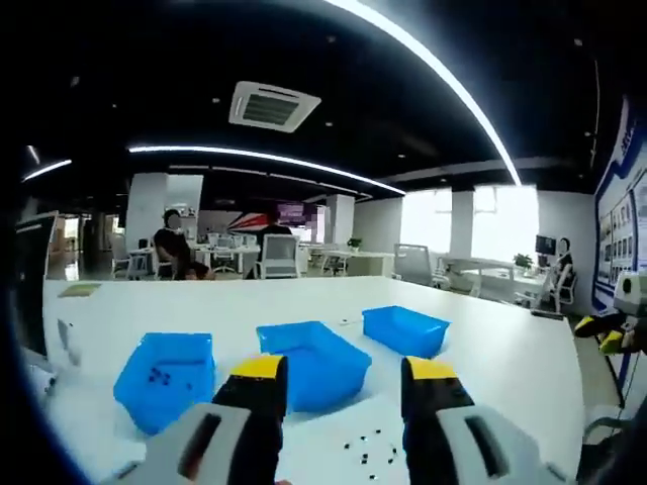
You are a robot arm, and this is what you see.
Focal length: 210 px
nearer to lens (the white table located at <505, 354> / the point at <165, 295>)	white table located at <505, 354>
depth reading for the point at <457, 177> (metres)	3.93
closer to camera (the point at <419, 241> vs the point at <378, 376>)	point at <378, 376>
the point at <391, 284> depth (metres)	1.08
